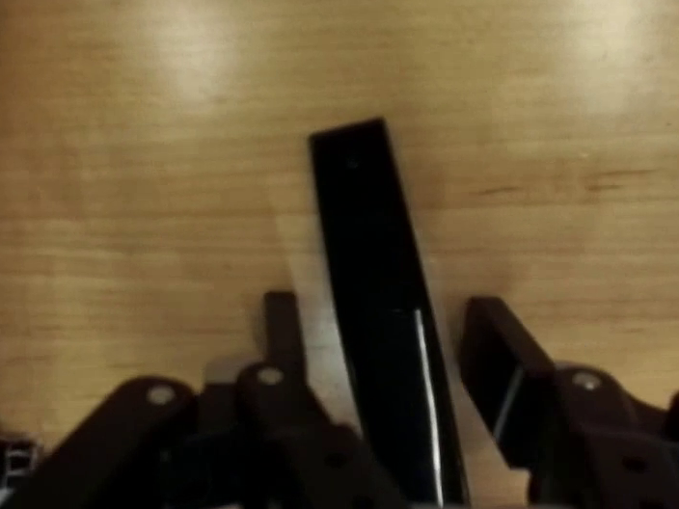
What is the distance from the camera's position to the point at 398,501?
8.8cm

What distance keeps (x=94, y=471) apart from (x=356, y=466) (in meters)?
0.04

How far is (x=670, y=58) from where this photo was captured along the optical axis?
15.2 cm

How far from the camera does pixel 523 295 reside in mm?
171

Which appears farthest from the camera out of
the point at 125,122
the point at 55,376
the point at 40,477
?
the point at 55,376

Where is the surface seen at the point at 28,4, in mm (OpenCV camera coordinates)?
(-61, -49, 134)

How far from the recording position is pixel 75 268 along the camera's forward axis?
15.6cm

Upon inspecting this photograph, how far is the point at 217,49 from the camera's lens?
0.14 metres

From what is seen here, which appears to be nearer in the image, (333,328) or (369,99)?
(369,99)

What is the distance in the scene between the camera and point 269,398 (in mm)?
116

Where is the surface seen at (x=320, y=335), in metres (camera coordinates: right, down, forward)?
(-0.005, 0.020, 0.170)

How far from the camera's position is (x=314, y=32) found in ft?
0.47

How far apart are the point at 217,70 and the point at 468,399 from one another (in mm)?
101

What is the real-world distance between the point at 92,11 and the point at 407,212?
7.6cm

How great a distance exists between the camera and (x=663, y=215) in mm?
166

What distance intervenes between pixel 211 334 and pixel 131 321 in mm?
19

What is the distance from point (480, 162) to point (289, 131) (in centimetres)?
4.2

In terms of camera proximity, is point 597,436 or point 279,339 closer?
point 597,436

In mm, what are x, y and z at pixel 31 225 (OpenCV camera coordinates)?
(-68, -7, 151)

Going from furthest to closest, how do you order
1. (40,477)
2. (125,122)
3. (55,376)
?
(55,376)
(125,122)
(40,477)

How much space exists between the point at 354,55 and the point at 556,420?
79 mm

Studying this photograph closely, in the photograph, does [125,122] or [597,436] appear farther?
[125,122]

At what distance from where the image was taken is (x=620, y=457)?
0.330 ft
